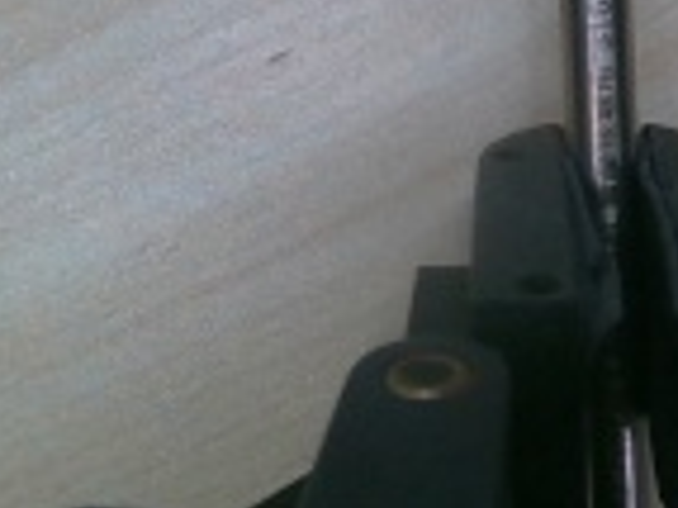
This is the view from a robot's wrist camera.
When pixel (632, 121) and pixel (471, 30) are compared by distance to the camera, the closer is pixel (632, 121).
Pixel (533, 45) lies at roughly 115 mm from the camera.
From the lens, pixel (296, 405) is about 121 mm away.
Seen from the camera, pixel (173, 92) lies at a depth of 120 mm.
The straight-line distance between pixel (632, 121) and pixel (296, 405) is 52 mm.
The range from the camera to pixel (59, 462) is 124 mm.
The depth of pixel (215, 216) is 120 mm.
